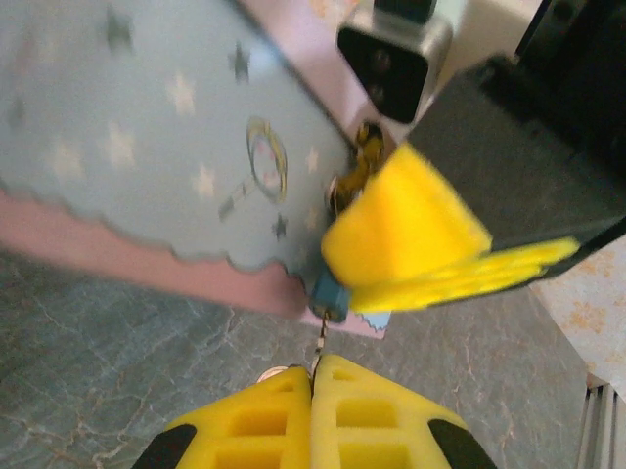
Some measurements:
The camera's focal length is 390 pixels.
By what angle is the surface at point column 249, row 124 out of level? approximately 48°
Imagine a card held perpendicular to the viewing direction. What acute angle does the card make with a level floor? approximately 54°
